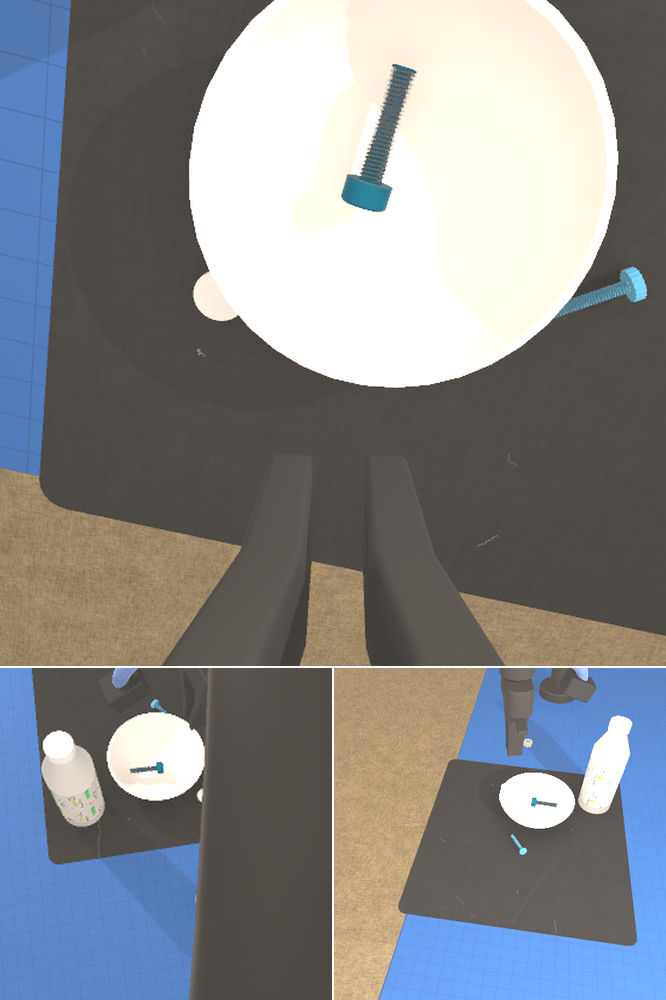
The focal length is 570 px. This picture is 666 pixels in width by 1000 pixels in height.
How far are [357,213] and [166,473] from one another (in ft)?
0.450

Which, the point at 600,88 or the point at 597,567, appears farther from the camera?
the point at 597,567

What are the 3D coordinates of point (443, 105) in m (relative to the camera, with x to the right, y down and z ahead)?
(0.035, -0.073, 0.183)

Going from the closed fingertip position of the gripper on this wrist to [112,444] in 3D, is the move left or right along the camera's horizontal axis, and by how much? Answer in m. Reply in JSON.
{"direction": "left", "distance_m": 0.093}

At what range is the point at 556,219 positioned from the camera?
180 millimetres

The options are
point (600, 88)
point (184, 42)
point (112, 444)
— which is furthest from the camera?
point (112, 444)

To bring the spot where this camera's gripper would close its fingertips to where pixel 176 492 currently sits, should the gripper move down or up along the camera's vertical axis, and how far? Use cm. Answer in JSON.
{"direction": "down", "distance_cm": 3.7}

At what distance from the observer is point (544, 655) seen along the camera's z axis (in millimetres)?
1370

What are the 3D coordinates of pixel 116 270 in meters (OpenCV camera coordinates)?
(-0.080, -0.023, 0.211)

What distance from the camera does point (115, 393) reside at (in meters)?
0.230

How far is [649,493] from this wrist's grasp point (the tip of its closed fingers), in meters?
0.195

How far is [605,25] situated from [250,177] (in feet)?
0.393

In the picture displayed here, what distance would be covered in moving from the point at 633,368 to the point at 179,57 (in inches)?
7.76

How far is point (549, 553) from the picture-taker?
0.843 feet

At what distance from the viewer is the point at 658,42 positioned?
0.178 meters

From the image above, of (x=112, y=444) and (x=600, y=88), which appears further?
(x=112, y=444)

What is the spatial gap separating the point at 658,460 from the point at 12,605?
5.042ft

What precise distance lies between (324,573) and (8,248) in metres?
1.223

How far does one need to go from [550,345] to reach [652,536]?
0.354 ft

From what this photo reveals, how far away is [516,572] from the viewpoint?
0.859 ft

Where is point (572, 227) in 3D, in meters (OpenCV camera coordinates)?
(0.073, -0.032, 0.176)

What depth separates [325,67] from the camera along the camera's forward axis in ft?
0.570

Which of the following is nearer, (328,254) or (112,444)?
(328,254)

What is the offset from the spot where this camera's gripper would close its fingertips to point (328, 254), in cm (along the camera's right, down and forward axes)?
(-0.2, -5.9, 9.7)

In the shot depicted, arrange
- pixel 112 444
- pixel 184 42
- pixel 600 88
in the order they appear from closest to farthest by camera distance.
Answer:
pixel 600 88, pixel 184 42, pixel 112 444

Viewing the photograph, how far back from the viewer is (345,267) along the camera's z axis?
204 millimetres

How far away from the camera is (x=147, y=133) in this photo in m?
0.192
